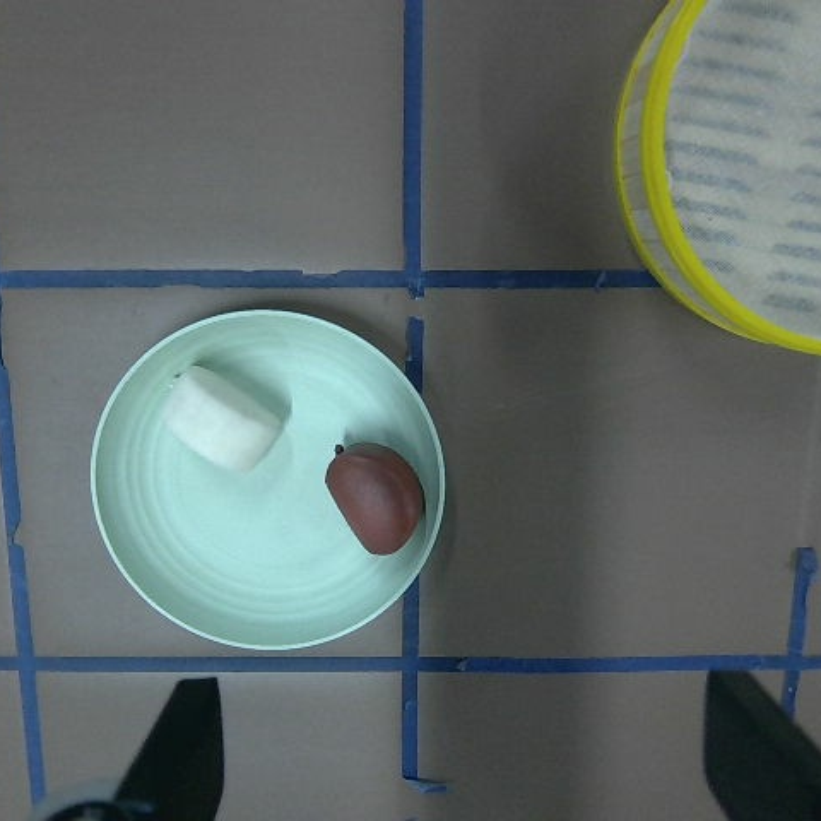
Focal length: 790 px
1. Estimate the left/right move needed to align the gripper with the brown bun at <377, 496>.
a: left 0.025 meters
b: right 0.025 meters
a: left 0.025 meters
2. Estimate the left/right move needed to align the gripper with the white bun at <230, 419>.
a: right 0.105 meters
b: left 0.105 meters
b: left 0.105 meters
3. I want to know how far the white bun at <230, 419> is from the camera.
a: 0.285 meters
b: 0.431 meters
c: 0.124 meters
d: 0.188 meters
b: 0.431 meters
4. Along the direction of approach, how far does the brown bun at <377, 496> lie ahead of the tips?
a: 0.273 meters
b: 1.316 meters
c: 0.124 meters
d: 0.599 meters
a: 0.273 meters
